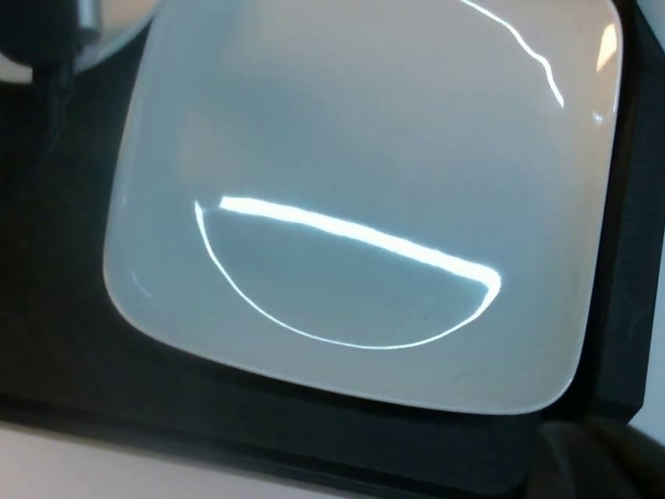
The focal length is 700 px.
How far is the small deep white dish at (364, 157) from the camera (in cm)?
35.9
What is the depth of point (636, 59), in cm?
38.4
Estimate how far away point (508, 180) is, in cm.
37.4
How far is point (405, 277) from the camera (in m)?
0.360
